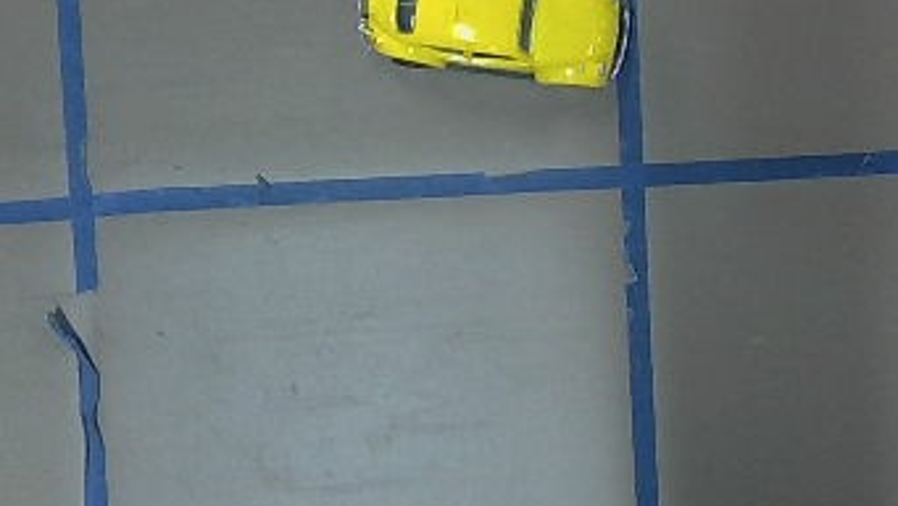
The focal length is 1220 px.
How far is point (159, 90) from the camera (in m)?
0.532
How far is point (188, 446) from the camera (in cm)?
53.5
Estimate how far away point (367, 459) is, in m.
0.534
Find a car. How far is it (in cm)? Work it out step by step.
Position in the image: (438, 11)
Edge pixels: (362, 1), (626, 35)
Size in the image = √((626 - 362)² + (35 - 1)²) = 266 px
Physical size ≈ 11.1 cm
Distance = focal length × physical size / size in the image = 1220 × 11.1 / 266 = 50.9 cm
